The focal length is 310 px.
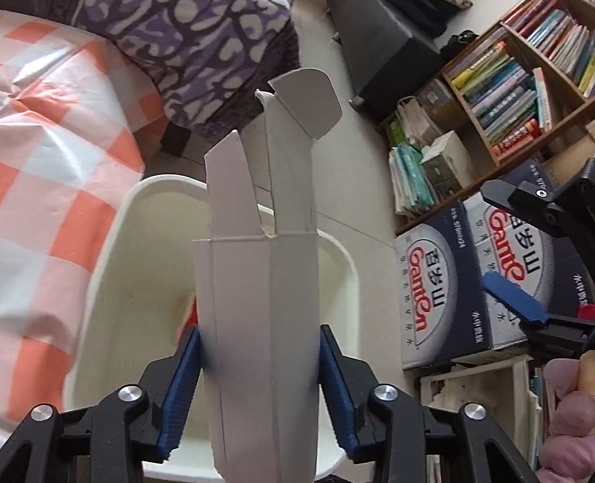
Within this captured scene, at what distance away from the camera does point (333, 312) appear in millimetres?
298

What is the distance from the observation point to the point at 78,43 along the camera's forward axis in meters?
0.24

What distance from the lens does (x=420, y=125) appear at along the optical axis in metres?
0.89

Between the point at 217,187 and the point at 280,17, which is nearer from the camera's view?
the point at 217,187

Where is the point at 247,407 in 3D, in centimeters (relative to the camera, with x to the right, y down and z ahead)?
(-1.6, 5.7, 9.5)

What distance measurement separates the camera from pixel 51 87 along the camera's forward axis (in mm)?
197

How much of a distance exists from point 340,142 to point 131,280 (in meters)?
0.74

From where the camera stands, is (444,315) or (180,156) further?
(444,315)

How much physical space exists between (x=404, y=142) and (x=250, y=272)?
1.00m

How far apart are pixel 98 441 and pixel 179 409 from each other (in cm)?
2.6

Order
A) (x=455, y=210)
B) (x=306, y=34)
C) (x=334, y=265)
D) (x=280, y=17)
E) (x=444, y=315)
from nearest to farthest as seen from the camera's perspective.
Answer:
(x=334, y=265), (x=280, y=17), (x=444, y=315), (x=455, y=210), (x=306, y=34)

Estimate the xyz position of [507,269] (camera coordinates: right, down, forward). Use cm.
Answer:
(44.0, 4.9, 53.3)

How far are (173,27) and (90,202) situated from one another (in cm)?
27.8

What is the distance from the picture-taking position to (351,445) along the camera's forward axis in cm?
6.2

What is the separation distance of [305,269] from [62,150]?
22.0 centimetres

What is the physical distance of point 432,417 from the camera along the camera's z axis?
0.07m

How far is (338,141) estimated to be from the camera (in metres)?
0.92

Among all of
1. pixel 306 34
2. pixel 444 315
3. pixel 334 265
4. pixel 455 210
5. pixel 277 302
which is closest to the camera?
pixel 277 302

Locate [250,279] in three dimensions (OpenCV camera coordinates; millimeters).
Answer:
(-14, 12, 94)

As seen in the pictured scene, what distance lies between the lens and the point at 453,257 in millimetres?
649

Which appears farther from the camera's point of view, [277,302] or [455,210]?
[455,210]

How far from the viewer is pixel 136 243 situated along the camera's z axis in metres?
0.26

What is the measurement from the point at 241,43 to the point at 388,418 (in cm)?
41.4
